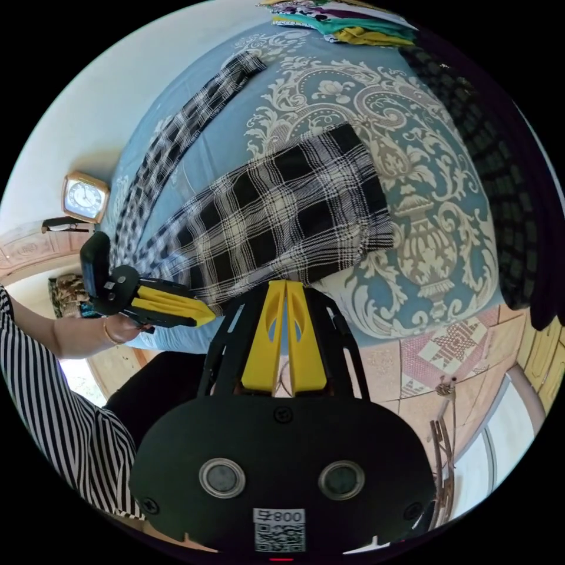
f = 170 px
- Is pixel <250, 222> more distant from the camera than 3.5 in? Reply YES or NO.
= YES
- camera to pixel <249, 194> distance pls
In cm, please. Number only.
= 19.3
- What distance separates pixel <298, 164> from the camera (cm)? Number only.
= 16.2
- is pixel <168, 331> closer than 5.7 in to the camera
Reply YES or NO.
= NO
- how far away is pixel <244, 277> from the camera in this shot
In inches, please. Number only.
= 8.5
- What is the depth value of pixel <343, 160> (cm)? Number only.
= 14.4
